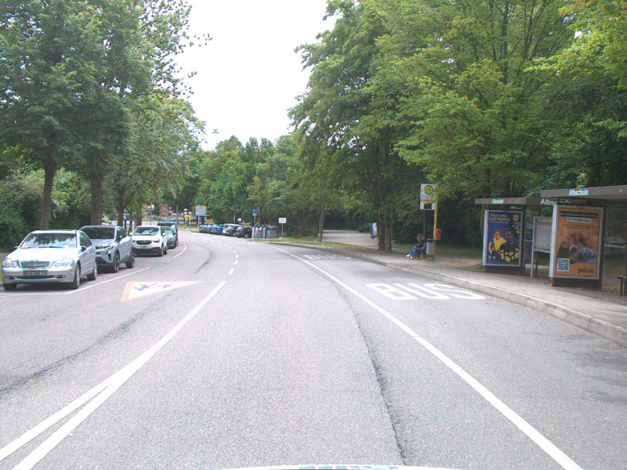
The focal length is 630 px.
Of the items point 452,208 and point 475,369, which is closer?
point 475,369

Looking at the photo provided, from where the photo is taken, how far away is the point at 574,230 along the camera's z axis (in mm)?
16944

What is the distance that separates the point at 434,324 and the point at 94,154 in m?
17.3

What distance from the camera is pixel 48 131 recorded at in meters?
22.2

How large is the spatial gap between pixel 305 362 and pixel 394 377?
124cm

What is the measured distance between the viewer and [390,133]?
37.4 m

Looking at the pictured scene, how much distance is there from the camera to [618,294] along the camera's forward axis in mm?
14950

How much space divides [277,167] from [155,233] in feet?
121

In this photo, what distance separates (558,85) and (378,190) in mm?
16826

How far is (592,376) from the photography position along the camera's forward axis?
6.70 metres

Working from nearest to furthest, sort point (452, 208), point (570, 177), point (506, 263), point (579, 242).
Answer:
point (579, 242)
point (506, 263)
point (570, 177)
point (452, 208)

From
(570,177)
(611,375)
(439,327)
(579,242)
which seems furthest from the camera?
(570,177)

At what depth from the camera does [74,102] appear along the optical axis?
21030 millimetres

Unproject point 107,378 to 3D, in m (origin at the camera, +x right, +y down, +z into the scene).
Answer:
(-2.14, 1.42, 6.58)

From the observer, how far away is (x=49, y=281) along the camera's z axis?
15.3 metres

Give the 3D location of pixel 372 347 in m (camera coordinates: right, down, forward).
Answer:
(0.77, 1.39, 8.19)

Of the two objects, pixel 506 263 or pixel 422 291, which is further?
pixel 506 263

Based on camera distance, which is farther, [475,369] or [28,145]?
[28,145]

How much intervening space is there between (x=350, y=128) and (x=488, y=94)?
37.4ft

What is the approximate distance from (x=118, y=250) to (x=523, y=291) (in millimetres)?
13963

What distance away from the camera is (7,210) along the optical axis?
30.7 meters

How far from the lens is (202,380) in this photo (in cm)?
659

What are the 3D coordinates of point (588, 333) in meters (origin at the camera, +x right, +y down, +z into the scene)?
(4.09, 1.40, 9.40)
